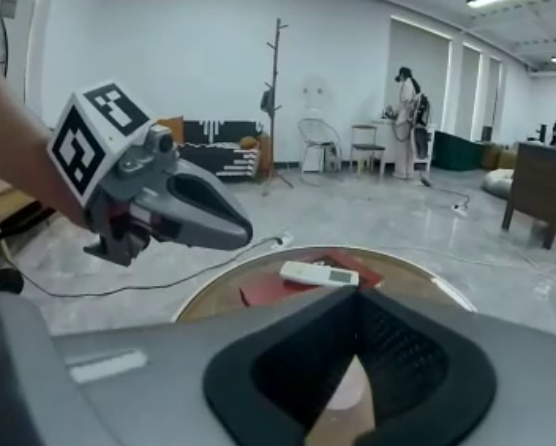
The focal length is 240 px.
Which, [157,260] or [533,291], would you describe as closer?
[533,291]

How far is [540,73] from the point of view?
255.5 cm

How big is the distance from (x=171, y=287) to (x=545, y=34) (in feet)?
20.587

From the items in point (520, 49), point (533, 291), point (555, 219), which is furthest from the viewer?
point (520, 49)

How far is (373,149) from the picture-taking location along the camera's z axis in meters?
2.791

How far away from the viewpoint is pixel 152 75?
277.5 centimetres

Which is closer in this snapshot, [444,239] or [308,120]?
[444,239]

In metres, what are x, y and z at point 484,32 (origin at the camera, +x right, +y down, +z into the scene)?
(3.653, -3.540, 2.396)

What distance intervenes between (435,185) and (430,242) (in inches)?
62.89

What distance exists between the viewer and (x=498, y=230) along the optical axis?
4.681 ft

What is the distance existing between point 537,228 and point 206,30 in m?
4.381

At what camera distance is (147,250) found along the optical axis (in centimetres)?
160.3

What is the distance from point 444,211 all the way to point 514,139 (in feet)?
15.526

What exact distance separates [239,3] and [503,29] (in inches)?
184.96

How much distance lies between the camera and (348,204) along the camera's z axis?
7.137 ft

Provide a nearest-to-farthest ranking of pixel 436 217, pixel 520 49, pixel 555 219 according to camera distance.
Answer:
1. pixel 555 219
2. pixel 436 217
3. pixel 520 49

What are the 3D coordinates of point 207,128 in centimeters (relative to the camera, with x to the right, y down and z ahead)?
(-96.8, -118.0, 306.6)

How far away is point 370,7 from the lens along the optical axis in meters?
2.462

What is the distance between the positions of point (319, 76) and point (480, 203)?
2.620 metres

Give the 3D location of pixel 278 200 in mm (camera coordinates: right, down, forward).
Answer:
(3, -218, 2354)

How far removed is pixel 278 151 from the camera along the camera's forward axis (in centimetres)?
336.1

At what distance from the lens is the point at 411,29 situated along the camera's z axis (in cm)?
264.3

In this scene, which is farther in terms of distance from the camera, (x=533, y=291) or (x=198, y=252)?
(x=198, y=252)
